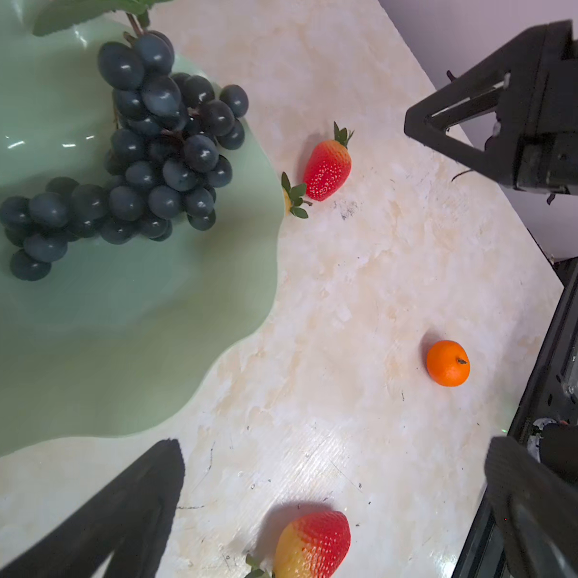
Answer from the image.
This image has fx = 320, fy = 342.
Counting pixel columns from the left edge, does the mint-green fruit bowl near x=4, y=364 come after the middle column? No
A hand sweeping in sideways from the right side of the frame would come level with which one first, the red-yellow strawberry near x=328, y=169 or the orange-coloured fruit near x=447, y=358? The orange-coloured fruit
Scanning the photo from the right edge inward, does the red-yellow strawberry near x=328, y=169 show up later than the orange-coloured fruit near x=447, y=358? Yes
